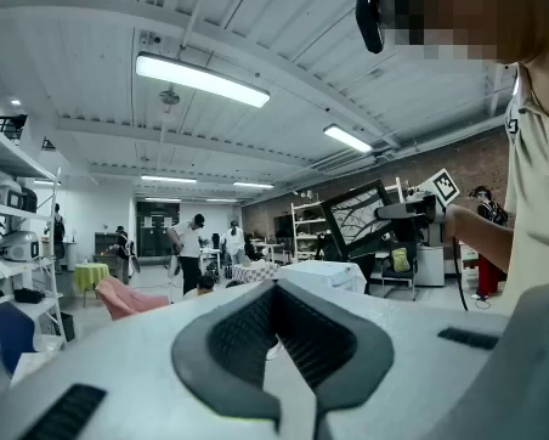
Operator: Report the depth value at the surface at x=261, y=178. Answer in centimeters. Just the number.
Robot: 501
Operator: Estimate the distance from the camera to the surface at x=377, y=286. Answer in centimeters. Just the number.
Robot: 310
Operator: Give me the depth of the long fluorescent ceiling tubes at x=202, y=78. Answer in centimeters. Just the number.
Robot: 115
